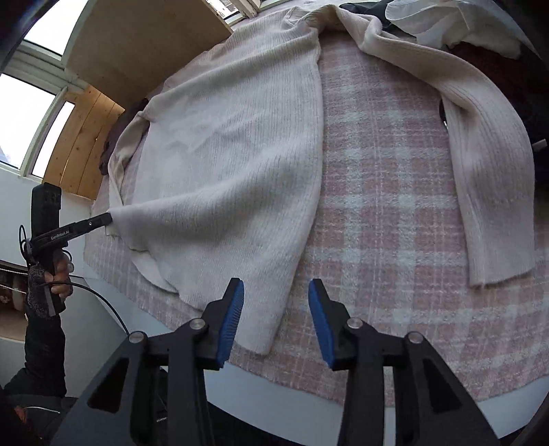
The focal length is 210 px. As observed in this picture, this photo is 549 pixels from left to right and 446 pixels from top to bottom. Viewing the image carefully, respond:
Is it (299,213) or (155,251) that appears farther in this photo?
(155,251)

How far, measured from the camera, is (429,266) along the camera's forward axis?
0.11 meters

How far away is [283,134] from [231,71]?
0.21 meters

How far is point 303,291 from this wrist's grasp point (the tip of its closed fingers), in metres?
0.04

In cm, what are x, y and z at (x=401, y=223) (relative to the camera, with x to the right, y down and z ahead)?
(8.9, -0.3, 13.1)

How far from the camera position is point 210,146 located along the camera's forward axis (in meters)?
0.26

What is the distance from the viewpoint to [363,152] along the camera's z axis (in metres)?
0.15

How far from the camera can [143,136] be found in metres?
0.41

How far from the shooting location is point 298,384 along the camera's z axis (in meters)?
0.14

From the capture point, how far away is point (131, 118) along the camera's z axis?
17.67 inches

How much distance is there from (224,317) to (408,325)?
12.0 cm

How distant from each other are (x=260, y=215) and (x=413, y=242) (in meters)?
0.13

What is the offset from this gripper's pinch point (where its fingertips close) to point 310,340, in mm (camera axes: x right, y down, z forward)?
(26, 51, 17)

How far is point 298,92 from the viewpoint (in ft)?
0.67

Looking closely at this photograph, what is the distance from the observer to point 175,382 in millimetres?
47

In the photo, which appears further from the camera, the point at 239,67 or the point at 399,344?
the point at 239,67

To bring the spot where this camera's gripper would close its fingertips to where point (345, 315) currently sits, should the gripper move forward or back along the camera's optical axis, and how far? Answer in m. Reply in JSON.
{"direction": "back", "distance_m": 0.043}

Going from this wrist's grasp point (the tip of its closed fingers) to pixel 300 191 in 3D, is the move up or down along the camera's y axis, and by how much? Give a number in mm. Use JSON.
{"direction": "up", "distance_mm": 67}

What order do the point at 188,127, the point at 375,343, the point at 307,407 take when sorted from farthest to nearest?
the point at 188,127, the point at 307,407, the point at 375,343

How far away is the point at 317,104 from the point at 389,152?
0.09m

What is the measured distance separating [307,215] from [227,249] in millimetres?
88

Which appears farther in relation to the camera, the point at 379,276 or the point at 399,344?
the point at 379,276

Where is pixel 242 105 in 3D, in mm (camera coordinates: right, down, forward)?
(-44, -166, 247)

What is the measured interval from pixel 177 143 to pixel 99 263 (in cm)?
48.2

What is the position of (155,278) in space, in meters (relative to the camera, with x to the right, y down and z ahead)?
(-0.173, 0.072, 0.263)

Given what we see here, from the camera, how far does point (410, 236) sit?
12.5 cm

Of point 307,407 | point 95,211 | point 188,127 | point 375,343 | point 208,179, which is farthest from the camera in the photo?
point 95,211
